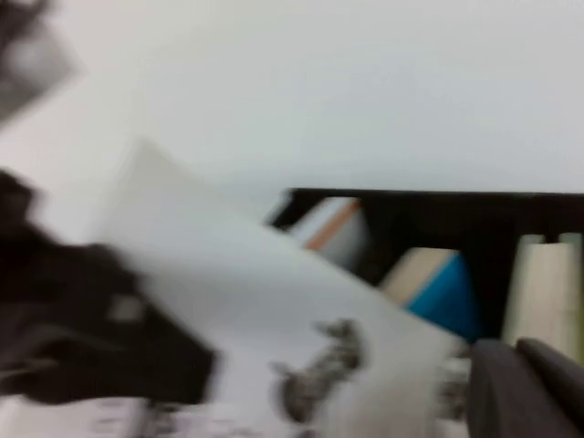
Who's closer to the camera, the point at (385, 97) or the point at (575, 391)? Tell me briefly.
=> Looks like the point at (575, 391).
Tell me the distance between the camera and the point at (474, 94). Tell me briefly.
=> Looks like 34.1 cm.
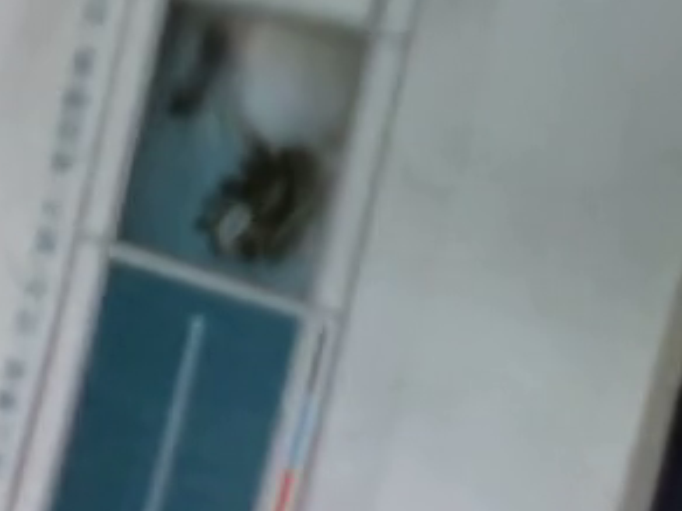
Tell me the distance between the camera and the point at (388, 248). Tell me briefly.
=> Looks like 12.9 cm.
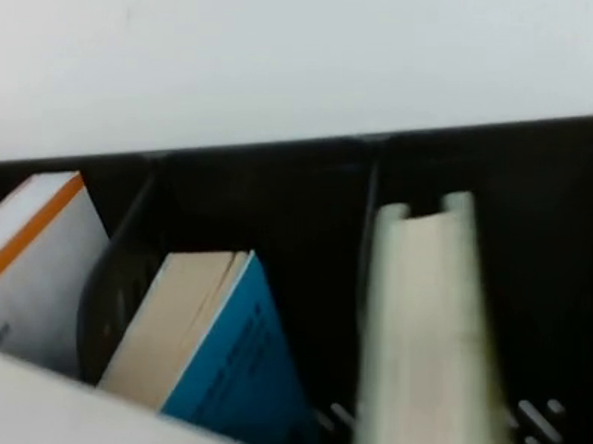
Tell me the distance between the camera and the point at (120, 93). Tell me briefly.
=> Looks like 33.6 cm.
